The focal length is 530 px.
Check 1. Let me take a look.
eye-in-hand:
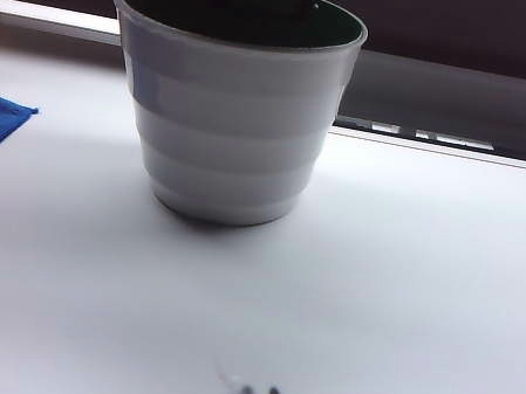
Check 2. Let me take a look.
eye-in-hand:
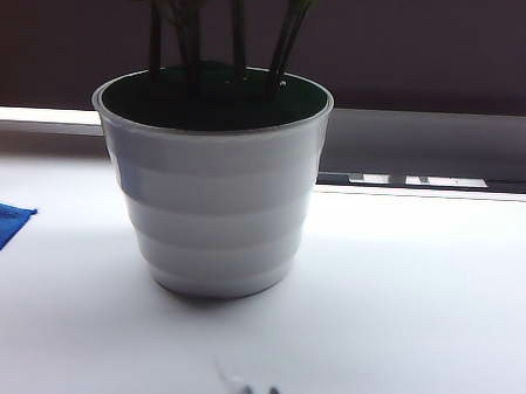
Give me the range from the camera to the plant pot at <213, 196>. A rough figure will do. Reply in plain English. Seen from the camera, the plant pot at <213, 196> lies at a depth of 0.33 m.
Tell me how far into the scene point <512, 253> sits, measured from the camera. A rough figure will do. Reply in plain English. The distance between the lens and point <512, 253> is 0.43 m.
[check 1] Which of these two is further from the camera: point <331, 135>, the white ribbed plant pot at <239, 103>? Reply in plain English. Looking at point <331, 135> and the white ribbed plant pot at <239, 103>, the one further back is point <331, 135>.
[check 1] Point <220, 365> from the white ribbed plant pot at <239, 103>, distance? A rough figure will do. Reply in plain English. The 3D distance between point <220, 365> and the white ribbed plant pot at <239, 103> comes to 0.14 m.
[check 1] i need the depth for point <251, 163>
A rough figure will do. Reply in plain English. In camera coordinates, point <251, 163> has a depth of 0.33 m.
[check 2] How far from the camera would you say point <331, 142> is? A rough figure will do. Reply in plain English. Measured from the camera, point <331, 142> is 0.62 m away.
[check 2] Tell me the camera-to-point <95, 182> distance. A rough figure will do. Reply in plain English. In camera coordinates, point <95, 182> has a depth of 0.56 m.
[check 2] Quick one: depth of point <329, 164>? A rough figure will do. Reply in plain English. From the lens, point <329, 164> is about 0.60 m away.
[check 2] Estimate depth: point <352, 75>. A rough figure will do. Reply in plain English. Point <352, 75> lies at roughly 0.63 m from the camera.
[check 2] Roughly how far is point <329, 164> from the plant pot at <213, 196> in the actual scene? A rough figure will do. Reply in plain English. A straight line from point <329, 164> to the plant pot at <213, 196> would be 0.29 m long.
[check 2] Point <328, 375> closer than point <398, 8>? Yep
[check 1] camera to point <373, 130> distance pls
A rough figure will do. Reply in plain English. The range from the camera to point <373, 130> is 0.53 m.
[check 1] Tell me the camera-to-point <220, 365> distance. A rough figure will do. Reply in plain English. The camera sees point <220, 365> at a depth of 0.27 m.
